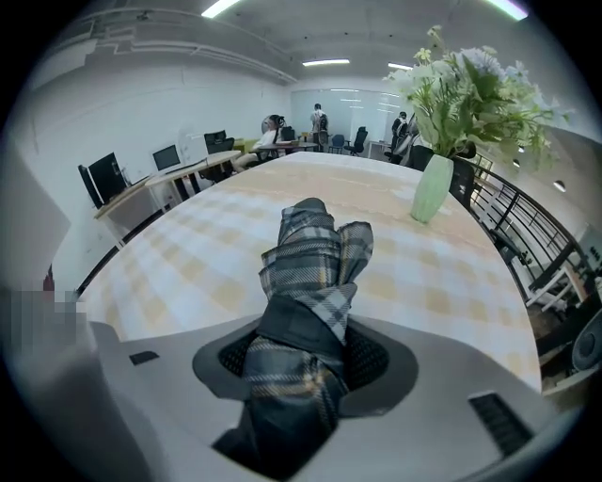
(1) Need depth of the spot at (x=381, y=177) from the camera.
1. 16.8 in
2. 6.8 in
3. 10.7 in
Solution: 1
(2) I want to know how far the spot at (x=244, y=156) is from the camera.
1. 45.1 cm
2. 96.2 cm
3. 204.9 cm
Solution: 3
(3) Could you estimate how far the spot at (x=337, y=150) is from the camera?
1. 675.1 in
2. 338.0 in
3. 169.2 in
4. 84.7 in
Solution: 3
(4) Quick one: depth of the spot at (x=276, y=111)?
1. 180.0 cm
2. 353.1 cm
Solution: 2
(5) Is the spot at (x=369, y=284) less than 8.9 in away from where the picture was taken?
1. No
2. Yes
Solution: 2
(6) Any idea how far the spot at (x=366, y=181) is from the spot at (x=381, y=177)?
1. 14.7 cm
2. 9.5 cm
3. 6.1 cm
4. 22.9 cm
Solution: 2
